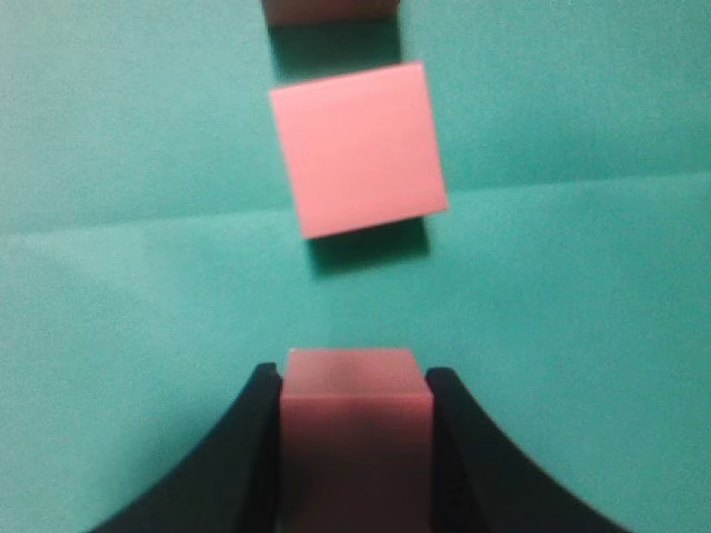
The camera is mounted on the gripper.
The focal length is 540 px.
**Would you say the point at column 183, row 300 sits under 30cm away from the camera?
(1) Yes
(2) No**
(1) Yes

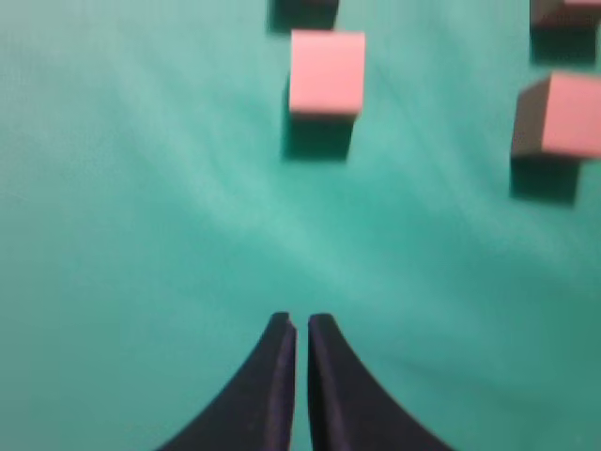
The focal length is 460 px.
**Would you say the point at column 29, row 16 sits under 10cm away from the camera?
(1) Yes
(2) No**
(2) No

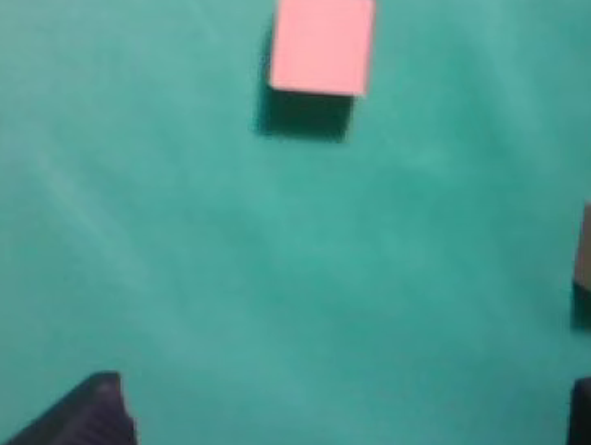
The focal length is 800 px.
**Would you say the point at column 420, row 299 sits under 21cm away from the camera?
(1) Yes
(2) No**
(2) No

